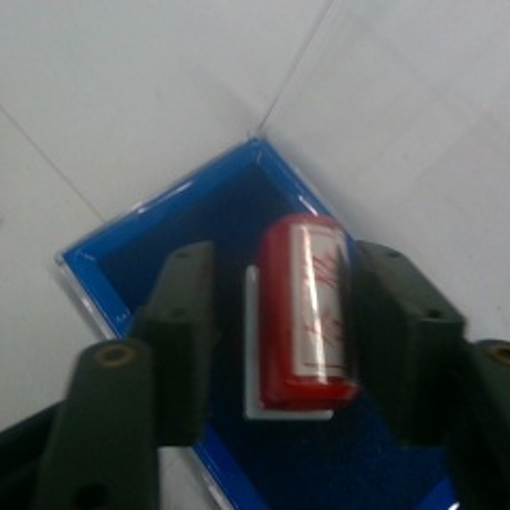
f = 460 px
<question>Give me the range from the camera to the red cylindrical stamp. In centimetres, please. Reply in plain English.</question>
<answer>The distance from the camera to the red cylindrical stamp is 9.1 centimetres.</answer>
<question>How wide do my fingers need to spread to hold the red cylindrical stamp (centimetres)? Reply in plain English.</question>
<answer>A grasp on the red cylindrical stamp requires a jaw opening of about 1.7 centimetres.</answer>
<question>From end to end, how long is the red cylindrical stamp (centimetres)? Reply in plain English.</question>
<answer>In real life, the red cylindrical stamp is about 4.3 centimetres long.</answer>
